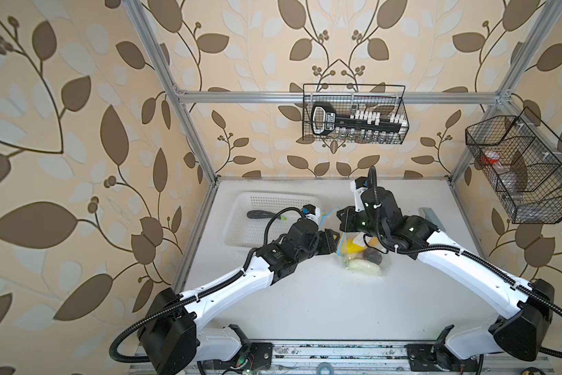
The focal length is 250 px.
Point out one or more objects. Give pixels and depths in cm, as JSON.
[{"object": "white radish toy", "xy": [368, 267], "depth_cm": 88.0}]
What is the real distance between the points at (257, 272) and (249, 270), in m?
0.016
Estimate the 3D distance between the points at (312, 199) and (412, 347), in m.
0.603
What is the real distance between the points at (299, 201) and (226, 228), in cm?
29.8
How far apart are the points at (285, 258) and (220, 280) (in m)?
0.148
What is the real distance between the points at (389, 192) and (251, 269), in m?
0.336
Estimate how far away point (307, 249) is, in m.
0.638
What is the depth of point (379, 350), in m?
0.772
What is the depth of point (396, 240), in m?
0.528
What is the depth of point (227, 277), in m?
0.499
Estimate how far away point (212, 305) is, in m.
0.448
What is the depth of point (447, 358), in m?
0.649
